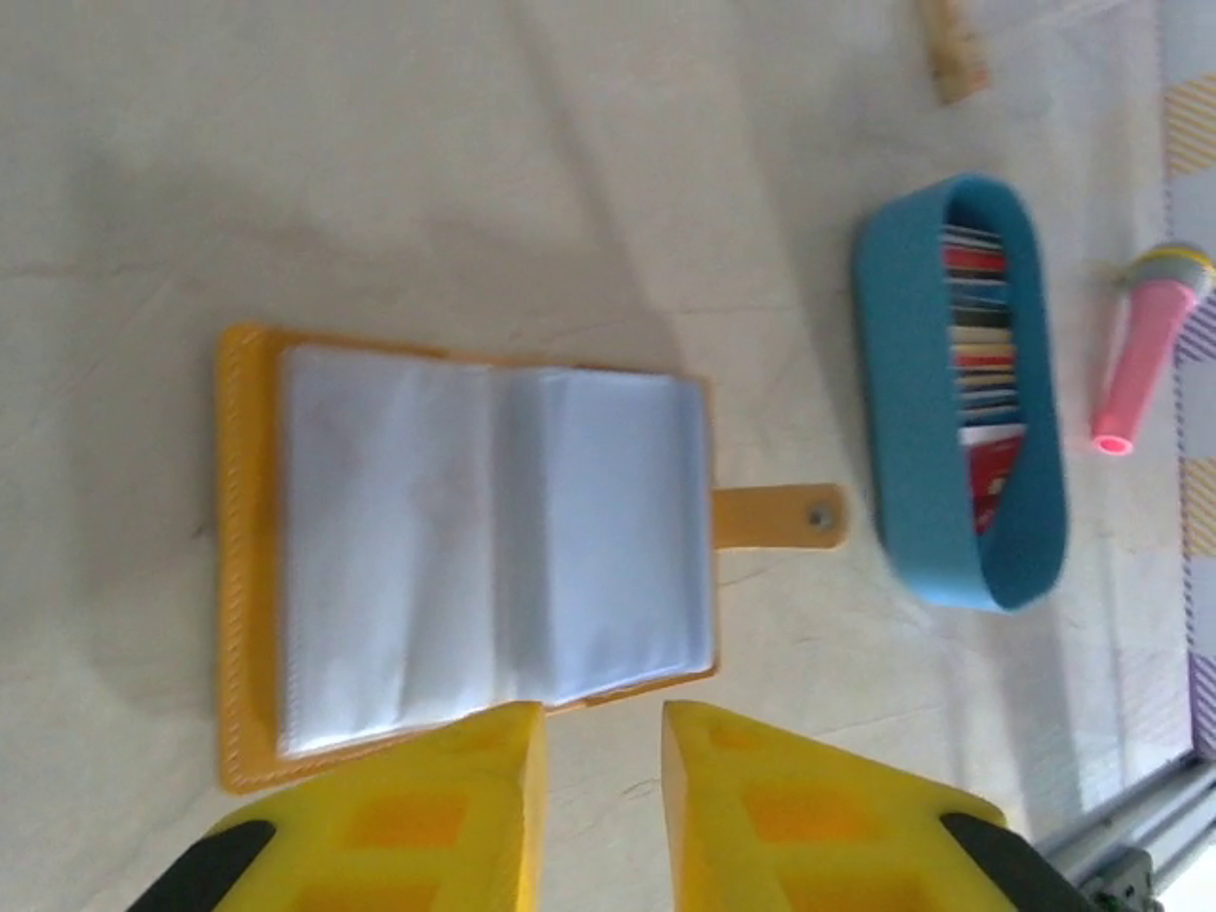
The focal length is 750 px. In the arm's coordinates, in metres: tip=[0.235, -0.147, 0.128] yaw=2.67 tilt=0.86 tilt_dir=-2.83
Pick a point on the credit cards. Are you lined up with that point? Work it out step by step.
Credit cards: at (977, 342)
Where the gripper would land if lowered straight down: (312, 650)
Gap right in the picture ≈ 0.289 m
Gap up in the picture ≈ 0.114 m
Picture right, in the arm's axes = (cos(yaw), sin(yaw)) = (cos(2.67), sin(2.67)) = (-0.891, 0.454)
Picture up, in the arm's axes = (-sin(yaw), cos(yaw)) = (-0.454, -0.891)
Move = gap right · picture right + gap up · picture up = 0.289 · (-0.891, 0.454) + 0.114 · (-0.454, -0.891) = (-0.309, 0.030) m
New position = tip + move = (0.235, -0.147) + (-0.309, 0.030) = (-0.074, -0.117) m
Length of the move = √((-0.309)² + 0.030²) = 0.310 m
Lined up (within 0.02 m)? 0.310 ≥ 0.02, so no
